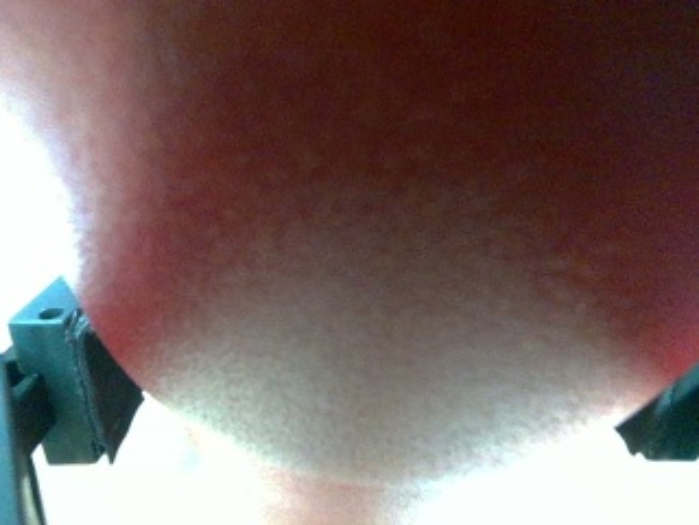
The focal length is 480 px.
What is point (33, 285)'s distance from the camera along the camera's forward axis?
8.17 inches

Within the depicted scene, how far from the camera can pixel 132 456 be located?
6.42 inches

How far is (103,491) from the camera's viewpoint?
0.503 ft

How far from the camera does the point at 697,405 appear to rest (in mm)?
76

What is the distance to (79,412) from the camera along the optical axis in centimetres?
7.1

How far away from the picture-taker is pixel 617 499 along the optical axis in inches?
6.79

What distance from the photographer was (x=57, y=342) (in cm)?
6.6

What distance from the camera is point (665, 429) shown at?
77 millimetres

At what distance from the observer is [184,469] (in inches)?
6.38
